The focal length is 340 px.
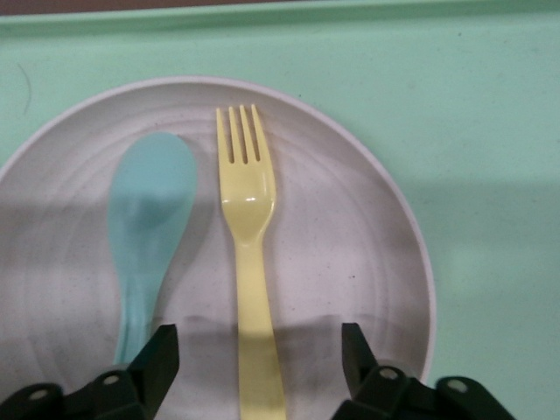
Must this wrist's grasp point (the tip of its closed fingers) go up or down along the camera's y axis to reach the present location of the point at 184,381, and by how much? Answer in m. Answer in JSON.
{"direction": "down", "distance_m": 0.024}

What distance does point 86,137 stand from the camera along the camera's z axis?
14.3 cm

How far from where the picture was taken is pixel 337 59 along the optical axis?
0.509ft

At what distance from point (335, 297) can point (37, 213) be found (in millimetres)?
140

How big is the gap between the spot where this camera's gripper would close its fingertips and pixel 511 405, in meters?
0.131

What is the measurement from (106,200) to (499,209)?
0.183 meters

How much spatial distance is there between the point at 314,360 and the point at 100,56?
176 mm

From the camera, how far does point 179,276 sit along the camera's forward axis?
160 mm

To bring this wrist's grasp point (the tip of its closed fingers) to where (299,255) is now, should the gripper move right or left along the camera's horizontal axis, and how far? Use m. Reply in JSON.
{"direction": "right", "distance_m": 0.019}

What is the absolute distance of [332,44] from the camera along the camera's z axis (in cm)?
15.4

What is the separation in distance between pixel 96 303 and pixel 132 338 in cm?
2.4

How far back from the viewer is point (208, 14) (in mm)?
150

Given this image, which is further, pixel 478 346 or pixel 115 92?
pixel 478 346

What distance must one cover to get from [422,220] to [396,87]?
0.209 ft

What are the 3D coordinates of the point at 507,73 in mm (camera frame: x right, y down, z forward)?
(103, -63, 154)

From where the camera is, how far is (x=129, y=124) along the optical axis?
0.478 ft

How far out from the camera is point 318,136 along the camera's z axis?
0.474 ft

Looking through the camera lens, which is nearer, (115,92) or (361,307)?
(115,92)

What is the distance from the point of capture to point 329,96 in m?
0.157

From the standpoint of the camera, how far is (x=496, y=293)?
0.163 meters

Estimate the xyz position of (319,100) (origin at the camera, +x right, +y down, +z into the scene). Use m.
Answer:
(0.017, -0.052, 0.157)

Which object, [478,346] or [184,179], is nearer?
[184,179]

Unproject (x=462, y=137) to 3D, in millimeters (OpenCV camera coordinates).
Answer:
(84, -34, 157)

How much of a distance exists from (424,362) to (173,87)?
15.7cm

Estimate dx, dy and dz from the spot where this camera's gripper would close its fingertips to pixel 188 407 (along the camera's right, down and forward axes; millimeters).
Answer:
(-35, 37, 2)
